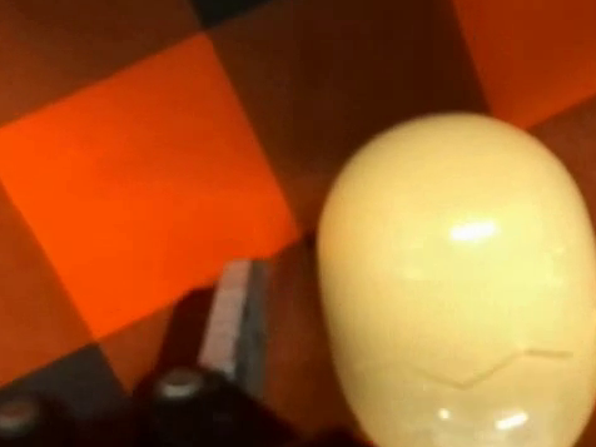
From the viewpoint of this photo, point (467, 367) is 5.0 in away.
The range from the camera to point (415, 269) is 5.0 in.
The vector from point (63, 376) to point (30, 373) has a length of 0.2 in.
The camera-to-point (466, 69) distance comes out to 6.3 in.
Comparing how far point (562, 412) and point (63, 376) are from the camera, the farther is point (63, 376).
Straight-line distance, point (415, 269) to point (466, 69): 1.9 in.
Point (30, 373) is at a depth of 6.4 in.
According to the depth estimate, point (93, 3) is 5.8 in from the camera.
